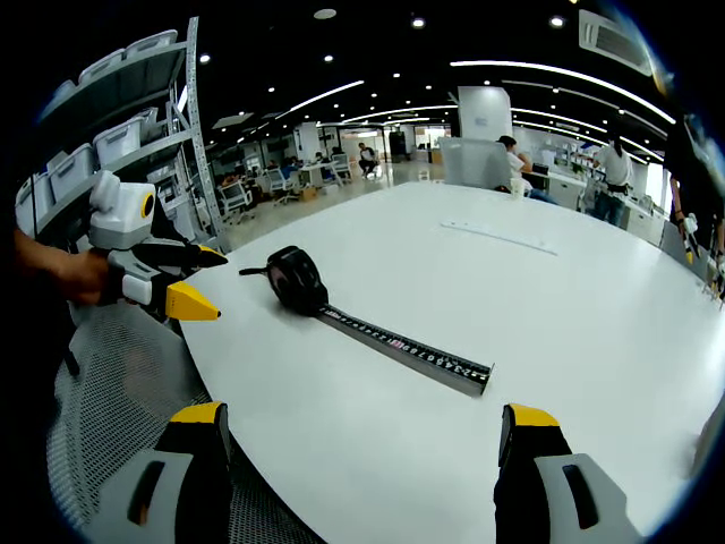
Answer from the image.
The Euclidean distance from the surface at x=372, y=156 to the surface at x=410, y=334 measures 545.8 centimeters.
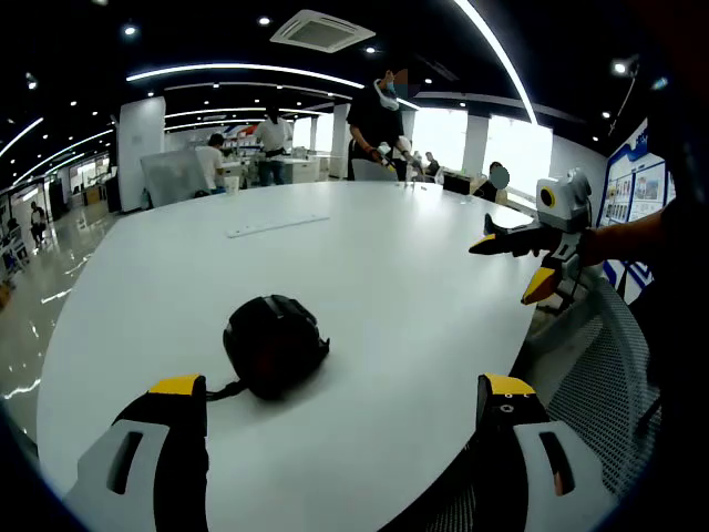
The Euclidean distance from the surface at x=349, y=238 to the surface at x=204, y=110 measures 672.4 centimeters.
